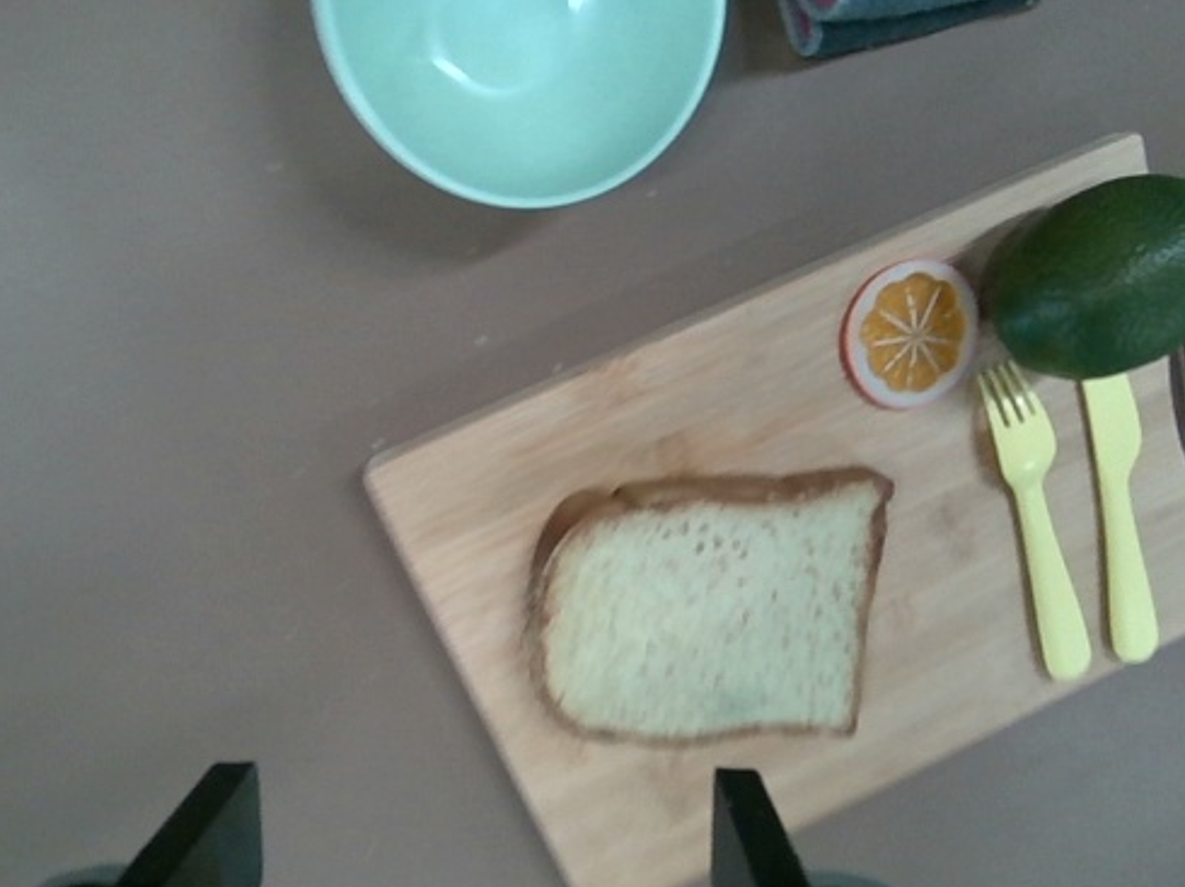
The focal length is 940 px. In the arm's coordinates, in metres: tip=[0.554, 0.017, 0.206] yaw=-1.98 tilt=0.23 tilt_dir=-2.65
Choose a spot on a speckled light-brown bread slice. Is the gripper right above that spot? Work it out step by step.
Speckled light-brown bread slice: at (697, 603)
Spot straight below the gripper: (425, 494)
Gap right in the picture ≈ 0.103 m
Gap up in the picture ≈ -0.048 m
Picture right, in the arm's axes = (cos(yaw), sin(yaw)) = (cos(-1.98), sin(-1.98)) = (-0.398, -0.917)
Picture up, in the arm's axes = (-sin(yaw), cos(yaw)) = (0.917, -0.398)
Move = gap right × picture right + gap up × picture up = 0.103 × (-0.398, -0.917) + (-0.048) × (0.917, -0.398) = (-0.085, -0.075) m
Target = tip + move = (0.554, 0.017) + (-0.085, -0.075) = (0.469, -0.058) m
Length of the move = √((-0.085)² + (-0.075)²) = 0.113 m
Lined up (within 0.02 m)? 0.113 ≥ 0.02, so no
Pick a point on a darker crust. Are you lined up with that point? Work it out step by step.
Darker crust: at (588, 506)
Spot straight below the gripper: (425, 494)
Gap right in the picture ≈ 0.061 m
Gap up in the picture ≈ -0.008 m
Picture right, in the arm's axes = (cos(yaw), sin(yaw)) = (cos(-1.98), sin(-1.98)) = (-0.398, -0.917)
Picture up, in the arm's axes = (-sin(yaw), cos(yaw)) = (0.917, -0.398)
Move = gap right × picture right + gap up × picture up = 0.061 × (-0.398, -0.917) + (-0.008) × (0.917, -0.398) = (-0.032, -0.053) m
Target = tip + move = (0.554, 0.017) + (-0.032, -0.053) = (0.522, -0.036) m
Length of the move = √((-0.032)² + (-0.053)²) = 0.062 m
Lined up (within 0.02 m)? 0.062 ≥ 0.02, so no
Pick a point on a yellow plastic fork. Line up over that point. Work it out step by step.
Yellow plastic fork: at (1019, 424)
Spot straight below the gripper: (425, 494)
Gap right in the picture ≈ 0.239 m
Gap up in the picture ≈ 0.015 m
Picture right, in the arm's axes = (cos(yaw), sin(yaw)) = (cos(-1.98), sin(-1.98)) = (-0.398, -0.917)
Picture up, in the arm's axes = (-sin(yaw), cos(yaw)) = (0.917, -0.398)
Move = gap right × picture right + gap up × picture up = 0.239 × (-0.398, -0.917) + 0.015 × (0.917, -0.398) = (-0.081, -0.225) m
Target = tip + move = (0.554, 0.017) + (-0.081, -0.225) = (0.473, -0.208) m
Length of the move = √((-0.081)² + (-0.225)²) = 0.239 m
Lined up before the move (within 0.02 m)? 0.239 ≥ 0.02, so no
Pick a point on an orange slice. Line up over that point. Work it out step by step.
Orange slice: at (912, 325)
Spot straight below the gripper: (425, 494)
Gap right in the picture ≈ 0.189 m
Gap up in the picture ≈ 0.057 m
Picture right, in the arm's axes = (cos(yaw), sin(yaw)) = (cos(-1.98), sin(-1.98)) = (-0.398, -0.917)
Picture up, in the arm's axes = (-sin(yaw), cos(yaw)) = (0.917, -0.398)
Move = gap right × picture right + gap up × picture up = 0.189 × (-0.398, -0.917) + 0.057 × (0.917, -0.398) = (-0.023, -0.196) m
Target = tip + move = (0.554, 0.017) + (-0.023, -0.196) = (0.531, -0.179) m
Length of the move = √((-0.023)² + (-0.196)²) = 0.197 m
Lined up before the move (within 0.02 m)? 0.197 ≥ 0.02, so no
